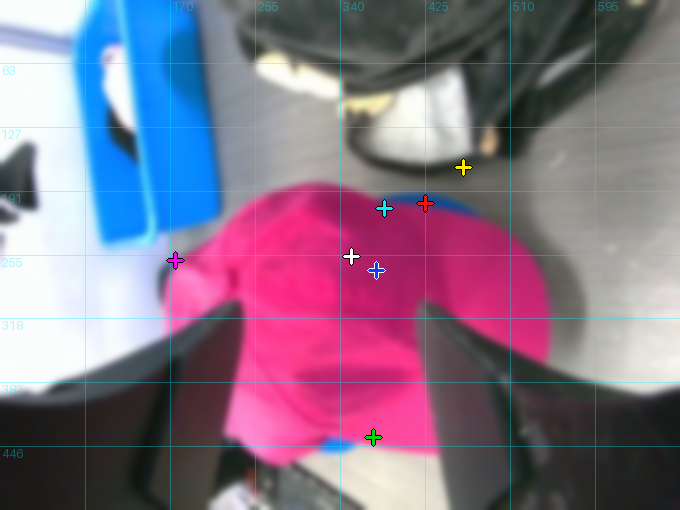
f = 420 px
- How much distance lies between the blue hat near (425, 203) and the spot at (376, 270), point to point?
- Around 11.5 cm
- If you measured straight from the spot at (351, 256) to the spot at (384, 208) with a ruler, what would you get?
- Around 6.4 cm
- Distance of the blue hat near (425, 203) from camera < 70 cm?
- Yes
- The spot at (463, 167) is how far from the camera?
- Around 34.1 cm
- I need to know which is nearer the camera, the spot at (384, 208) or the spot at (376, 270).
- The spot at (376, 270)
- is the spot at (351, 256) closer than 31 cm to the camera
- Yes
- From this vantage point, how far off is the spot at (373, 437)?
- Around 28.0 cm
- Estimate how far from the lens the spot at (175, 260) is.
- Around 84.3 cm
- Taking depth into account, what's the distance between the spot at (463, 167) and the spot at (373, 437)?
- Around 22.0 cm
